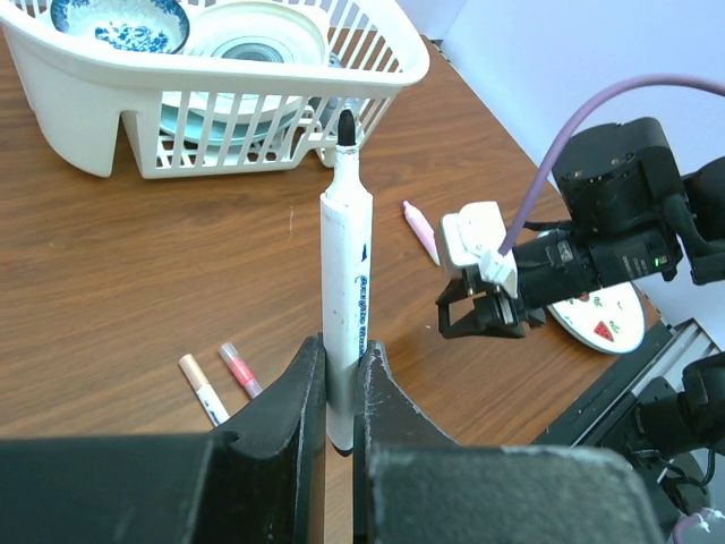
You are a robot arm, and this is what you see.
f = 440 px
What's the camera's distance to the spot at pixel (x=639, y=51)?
It's about 69.2 centimetres away.
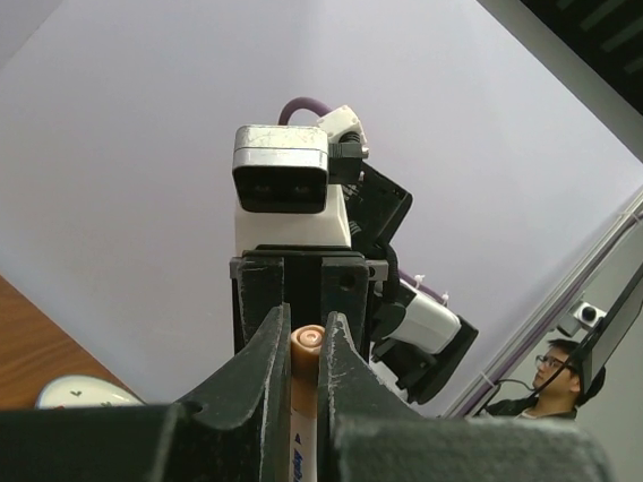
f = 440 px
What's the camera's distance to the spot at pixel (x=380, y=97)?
It's about 79.3 centimetres away.
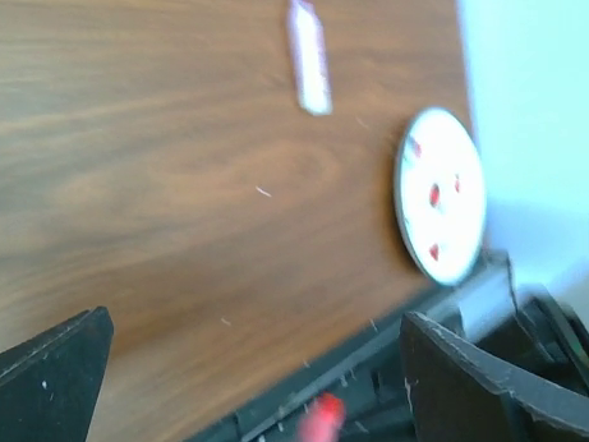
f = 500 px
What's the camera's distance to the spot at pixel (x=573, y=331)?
It's about 17.6 centimetres away.
